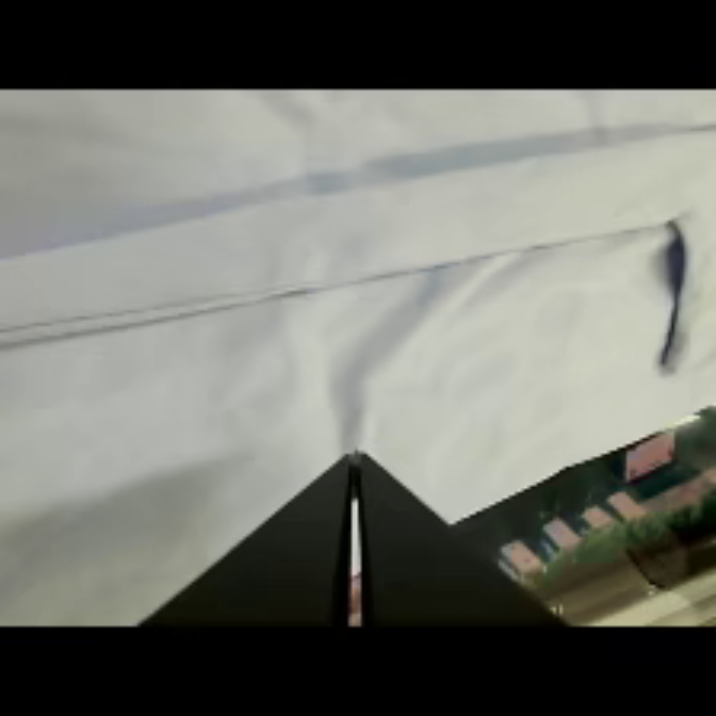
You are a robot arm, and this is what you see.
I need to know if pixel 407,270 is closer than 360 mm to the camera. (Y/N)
Y

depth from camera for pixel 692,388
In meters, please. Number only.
0.327

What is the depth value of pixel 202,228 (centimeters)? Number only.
21.8

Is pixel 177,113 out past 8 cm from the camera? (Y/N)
Y

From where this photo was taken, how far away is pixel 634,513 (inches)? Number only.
13.4

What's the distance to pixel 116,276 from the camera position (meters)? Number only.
0.213

